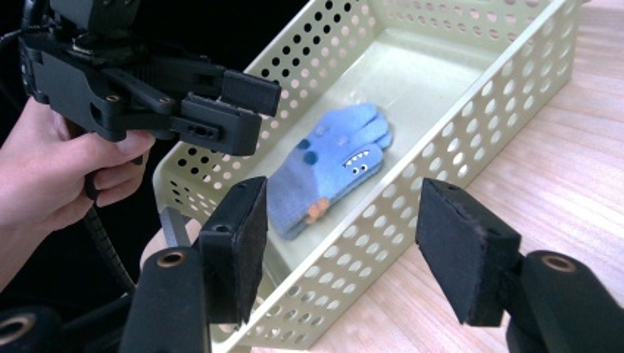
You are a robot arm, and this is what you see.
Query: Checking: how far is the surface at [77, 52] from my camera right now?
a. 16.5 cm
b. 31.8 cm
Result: a. 16.5 cm
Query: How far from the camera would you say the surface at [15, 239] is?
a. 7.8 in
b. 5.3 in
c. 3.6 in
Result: a. 7.8 in
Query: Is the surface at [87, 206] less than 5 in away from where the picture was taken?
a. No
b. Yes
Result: a. No
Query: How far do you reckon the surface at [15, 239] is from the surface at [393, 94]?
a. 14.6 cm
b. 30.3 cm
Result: b. 30.3 cm
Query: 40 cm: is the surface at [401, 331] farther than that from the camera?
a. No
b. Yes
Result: a. No
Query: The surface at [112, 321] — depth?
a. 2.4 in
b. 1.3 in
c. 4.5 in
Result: a. 2.4 in
